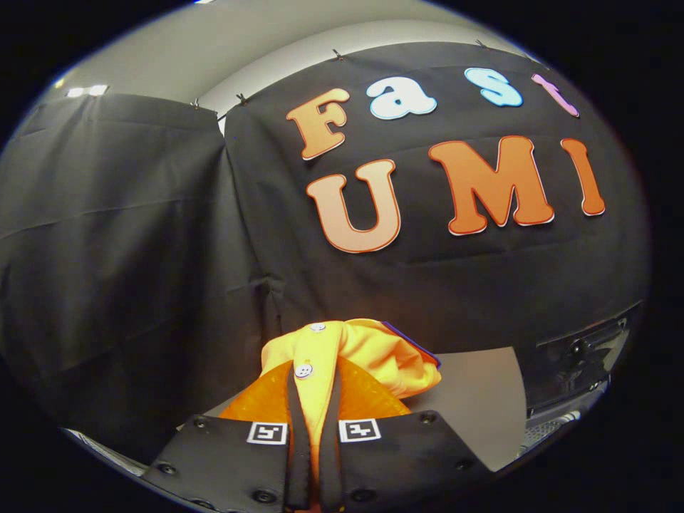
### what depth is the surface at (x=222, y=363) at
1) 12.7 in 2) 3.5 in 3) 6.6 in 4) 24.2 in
4

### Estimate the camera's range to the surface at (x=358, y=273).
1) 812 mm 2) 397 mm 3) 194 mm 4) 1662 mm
1

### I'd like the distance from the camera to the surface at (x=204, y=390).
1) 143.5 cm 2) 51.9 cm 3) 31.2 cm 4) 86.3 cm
2

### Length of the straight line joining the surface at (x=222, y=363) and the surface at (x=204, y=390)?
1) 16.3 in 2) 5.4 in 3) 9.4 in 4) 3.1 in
2

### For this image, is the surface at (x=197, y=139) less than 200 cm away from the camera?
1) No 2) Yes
2

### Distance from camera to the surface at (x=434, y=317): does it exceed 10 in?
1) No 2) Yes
2

